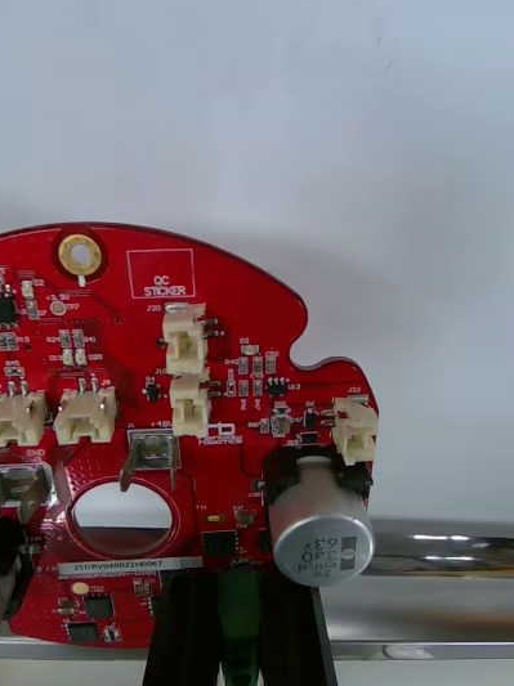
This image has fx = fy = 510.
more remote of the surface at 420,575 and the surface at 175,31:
the surface at 420,575
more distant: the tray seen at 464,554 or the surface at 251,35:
the tray seen at 464,554
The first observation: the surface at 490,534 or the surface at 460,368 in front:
the surface at 460,368
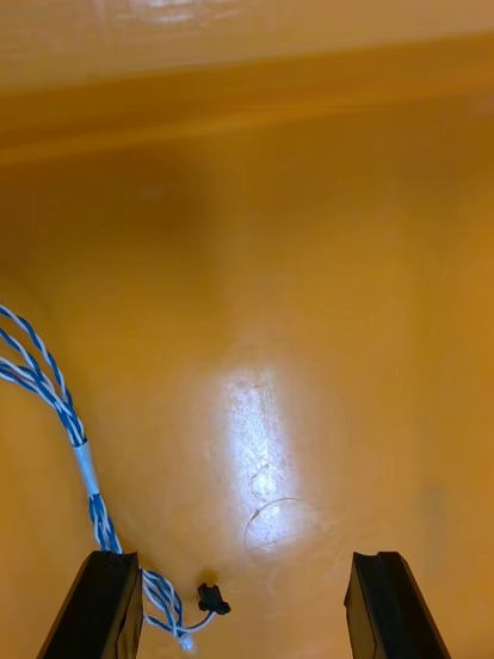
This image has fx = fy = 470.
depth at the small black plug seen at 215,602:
7.1in
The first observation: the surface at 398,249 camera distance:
5.0in
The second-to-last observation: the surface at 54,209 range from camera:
4.4in
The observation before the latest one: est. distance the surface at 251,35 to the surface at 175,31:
0.6in
